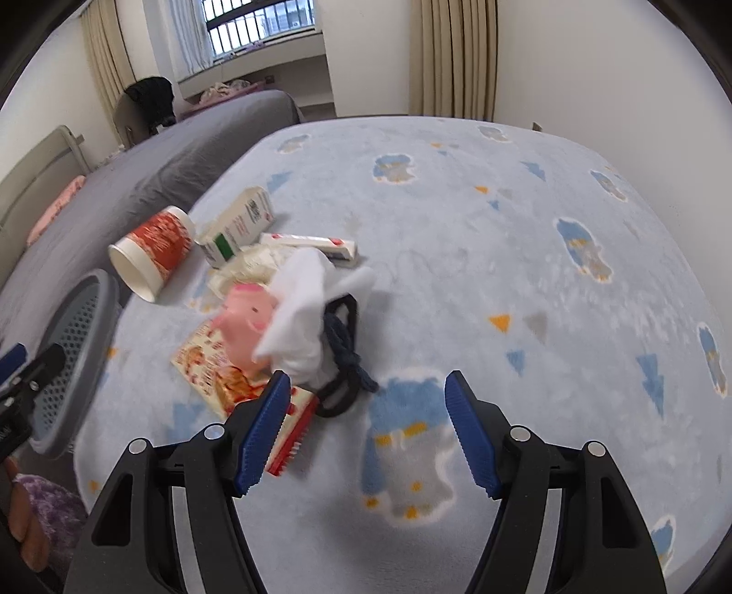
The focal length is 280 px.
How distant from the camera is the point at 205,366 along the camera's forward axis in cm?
15.4

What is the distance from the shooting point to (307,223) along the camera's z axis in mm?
256

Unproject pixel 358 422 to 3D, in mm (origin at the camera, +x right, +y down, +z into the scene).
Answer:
(-5, 62, 148)

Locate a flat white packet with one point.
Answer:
(311, 244)

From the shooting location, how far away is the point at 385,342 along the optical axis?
0.576ft

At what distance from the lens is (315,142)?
0.392 m

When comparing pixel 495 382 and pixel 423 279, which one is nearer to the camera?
pixel 495 382

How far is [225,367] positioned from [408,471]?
12.0 cm

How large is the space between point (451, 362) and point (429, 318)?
0.113ft

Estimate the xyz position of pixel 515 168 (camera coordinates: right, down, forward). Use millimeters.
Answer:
(195, -190, 299)

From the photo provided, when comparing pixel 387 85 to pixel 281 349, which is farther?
pixel 387 85

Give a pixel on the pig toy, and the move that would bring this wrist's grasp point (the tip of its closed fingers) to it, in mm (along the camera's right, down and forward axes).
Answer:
(247, 320), offset (-62, -32, 4)

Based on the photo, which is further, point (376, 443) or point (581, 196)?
point (581, 196)

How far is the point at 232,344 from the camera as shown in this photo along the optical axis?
139 mm

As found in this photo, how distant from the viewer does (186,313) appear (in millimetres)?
207

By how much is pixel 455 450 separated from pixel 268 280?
0.153 m

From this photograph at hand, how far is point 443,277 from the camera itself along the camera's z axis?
0.202 metres

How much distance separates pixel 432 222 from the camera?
0.240m

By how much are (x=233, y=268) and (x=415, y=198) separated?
185 mm
